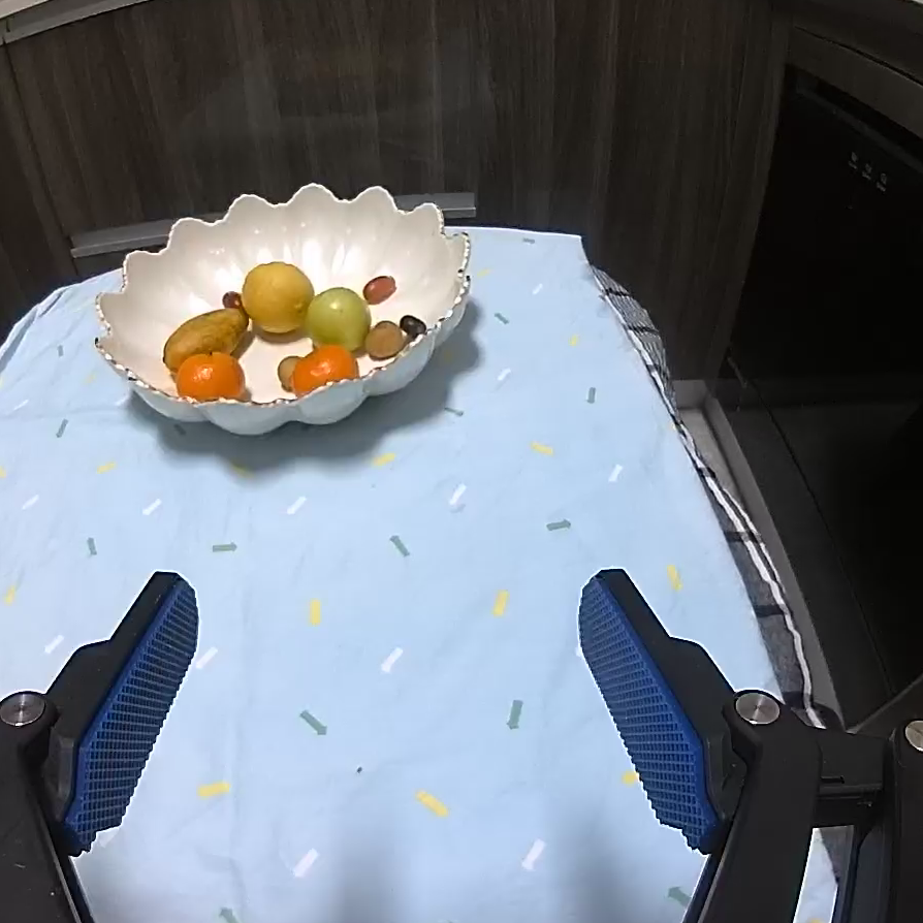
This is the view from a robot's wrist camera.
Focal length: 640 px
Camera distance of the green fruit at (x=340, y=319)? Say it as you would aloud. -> Forty-five centimetres
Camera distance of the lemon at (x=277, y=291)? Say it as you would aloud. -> Forty-seven centimetres
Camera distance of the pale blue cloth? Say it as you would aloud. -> Thirty-four centimetres
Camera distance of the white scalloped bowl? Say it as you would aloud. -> Fifty-six centimetres
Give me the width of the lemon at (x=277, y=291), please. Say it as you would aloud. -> Five centimetres
